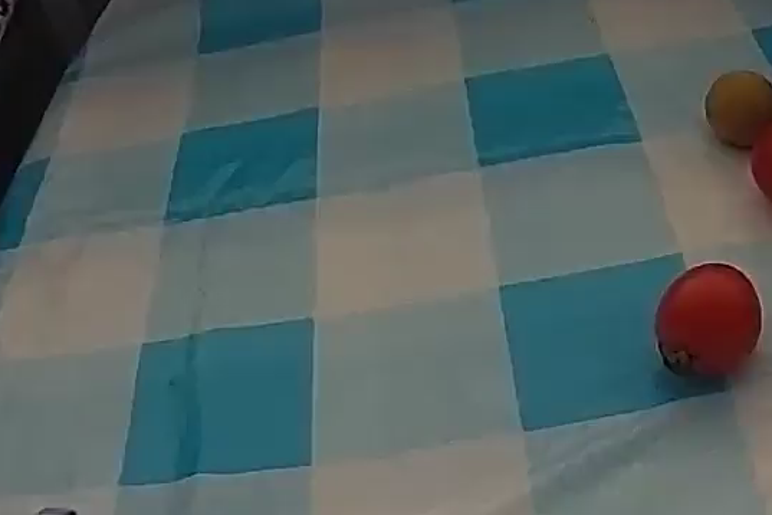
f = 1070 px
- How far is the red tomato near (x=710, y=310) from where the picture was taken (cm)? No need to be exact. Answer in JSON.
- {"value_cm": 26}
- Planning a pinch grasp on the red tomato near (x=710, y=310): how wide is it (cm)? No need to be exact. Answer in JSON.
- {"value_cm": 3}
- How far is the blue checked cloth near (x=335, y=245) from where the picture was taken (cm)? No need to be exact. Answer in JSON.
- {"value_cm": 33}
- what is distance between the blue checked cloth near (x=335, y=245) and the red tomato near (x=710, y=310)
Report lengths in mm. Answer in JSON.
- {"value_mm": 126}
